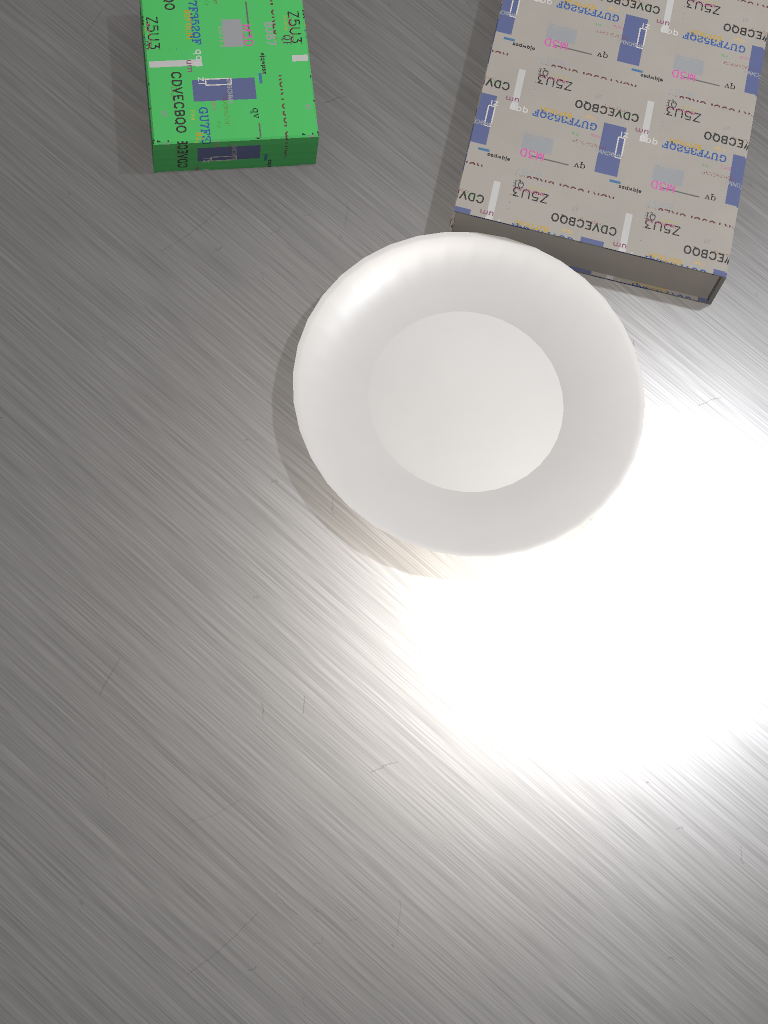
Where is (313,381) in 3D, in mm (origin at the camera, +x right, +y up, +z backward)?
(-31, 58, -821)

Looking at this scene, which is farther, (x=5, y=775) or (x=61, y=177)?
(x=61, y=177)

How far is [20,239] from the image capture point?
84.6cm

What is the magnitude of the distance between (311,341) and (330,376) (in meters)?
0.018

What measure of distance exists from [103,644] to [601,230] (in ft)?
0.955

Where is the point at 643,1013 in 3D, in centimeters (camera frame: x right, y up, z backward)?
(10.5, -20.3, -75.4)

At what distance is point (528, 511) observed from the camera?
2.666 feet

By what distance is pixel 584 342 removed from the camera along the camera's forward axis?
844 millimetres

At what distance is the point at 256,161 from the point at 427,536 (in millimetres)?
201

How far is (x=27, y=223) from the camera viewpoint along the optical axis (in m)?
0.850

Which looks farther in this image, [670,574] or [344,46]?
[344,46]

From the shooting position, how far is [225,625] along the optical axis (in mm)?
793

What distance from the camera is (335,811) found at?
770 millimetres

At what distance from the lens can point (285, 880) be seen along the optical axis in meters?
0.758

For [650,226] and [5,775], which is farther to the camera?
[650,226]

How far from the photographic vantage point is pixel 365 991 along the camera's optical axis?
74.6 centimetres

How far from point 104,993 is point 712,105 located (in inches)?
19.11
